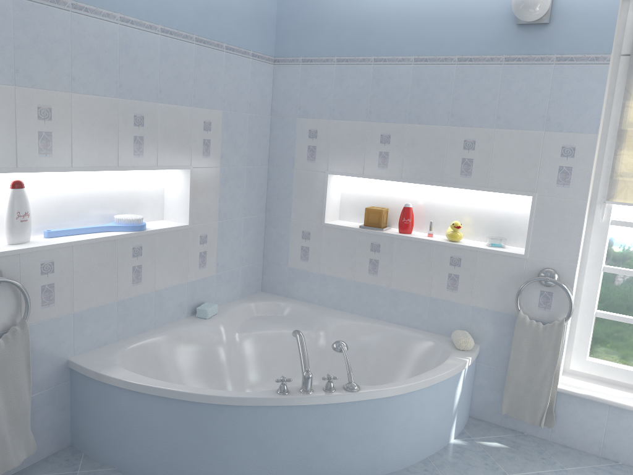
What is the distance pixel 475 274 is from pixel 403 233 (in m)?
0.51

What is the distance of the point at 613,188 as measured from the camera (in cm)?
287

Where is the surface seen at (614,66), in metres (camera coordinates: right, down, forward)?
(1.54, -0.88, 2.84)

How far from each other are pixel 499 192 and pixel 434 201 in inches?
18.9

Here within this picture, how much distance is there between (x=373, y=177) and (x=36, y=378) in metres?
2.09

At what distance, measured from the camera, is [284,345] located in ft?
11.1

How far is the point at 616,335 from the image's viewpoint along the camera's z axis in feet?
9.77

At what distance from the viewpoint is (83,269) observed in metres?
2.58

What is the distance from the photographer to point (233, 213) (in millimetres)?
3488

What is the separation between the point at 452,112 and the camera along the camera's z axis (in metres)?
3.07

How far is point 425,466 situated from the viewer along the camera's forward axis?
8.87ft

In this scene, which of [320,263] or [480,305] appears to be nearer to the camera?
[480,305]

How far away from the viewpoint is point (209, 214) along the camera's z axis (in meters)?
3.29

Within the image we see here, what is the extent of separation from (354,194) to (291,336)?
1.02 meters

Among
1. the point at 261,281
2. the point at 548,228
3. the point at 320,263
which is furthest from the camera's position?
the point at 261,281

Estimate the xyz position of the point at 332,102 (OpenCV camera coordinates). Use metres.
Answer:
(0.10, -0.84, 3.44)

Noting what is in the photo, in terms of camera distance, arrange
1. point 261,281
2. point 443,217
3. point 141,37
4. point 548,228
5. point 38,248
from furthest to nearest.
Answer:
point 261,281
point 443,217
point 548,228
point 141,37
point 38,248

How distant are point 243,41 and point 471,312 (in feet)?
6.89

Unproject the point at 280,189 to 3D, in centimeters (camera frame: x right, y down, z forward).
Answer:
(-24, -32, 371)

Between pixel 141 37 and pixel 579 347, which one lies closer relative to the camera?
pixel 141 37

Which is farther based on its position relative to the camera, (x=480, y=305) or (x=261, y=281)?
(x=261, y=281)

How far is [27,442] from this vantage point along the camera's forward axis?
7.82 feet

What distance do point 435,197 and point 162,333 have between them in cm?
179
